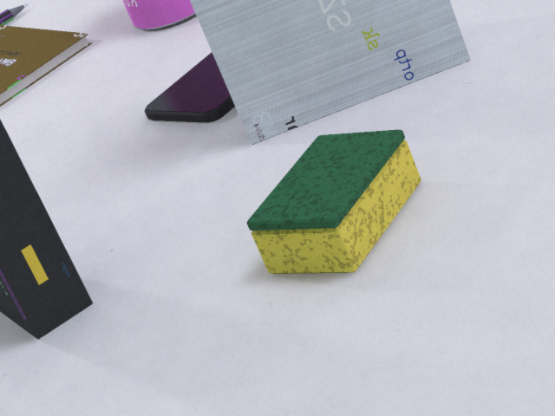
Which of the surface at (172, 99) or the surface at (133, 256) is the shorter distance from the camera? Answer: surface at (133, 256)
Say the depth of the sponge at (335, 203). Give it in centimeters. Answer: 88.1
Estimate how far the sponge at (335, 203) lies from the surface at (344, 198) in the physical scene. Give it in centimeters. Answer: 0.6
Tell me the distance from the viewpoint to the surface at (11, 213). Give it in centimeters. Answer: 92.2
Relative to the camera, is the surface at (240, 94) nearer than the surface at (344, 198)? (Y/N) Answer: N
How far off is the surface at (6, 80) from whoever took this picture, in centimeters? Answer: 131.6
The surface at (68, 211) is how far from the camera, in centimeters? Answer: 108.5
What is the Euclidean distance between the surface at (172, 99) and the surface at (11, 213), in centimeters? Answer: 26.2
